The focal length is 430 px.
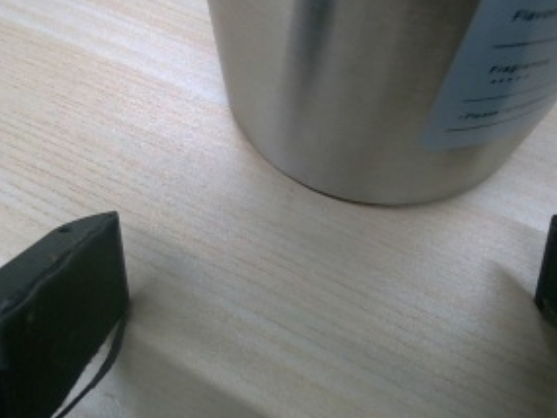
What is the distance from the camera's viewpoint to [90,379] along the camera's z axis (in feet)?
0.308

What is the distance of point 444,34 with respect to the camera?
0.196 ft

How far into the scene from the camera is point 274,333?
97 millimetres

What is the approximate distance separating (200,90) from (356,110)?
0.064 m

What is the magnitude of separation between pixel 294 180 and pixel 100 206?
5.1 cm

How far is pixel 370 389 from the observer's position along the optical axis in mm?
91

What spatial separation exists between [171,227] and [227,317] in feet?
0.090

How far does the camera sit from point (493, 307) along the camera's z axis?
9.7cm

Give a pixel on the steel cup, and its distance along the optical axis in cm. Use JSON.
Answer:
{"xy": [339, 83], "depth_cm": 7.5}

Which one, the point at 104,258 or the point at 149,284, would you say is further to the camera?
the point at 149,284

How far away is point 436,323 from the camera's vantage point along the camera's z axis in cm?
9.6

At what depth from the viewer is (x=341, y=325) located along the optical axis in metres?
0.097

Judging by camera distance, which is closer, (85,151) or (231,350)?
(231,350)

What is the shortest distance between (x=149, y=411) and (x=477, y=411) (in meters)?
0.069

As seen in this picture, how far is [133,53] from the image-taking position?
0.444 ft

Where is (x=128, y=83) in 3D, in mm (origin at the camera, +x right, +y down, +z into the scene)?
(-46, -39, 130)

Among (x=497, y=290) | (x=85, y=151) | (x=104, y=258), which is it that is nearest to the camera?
(x=104, y=258)

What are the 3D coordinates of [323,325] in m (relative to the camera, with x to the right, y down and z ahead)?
(0.010, 0.026, 0.097)
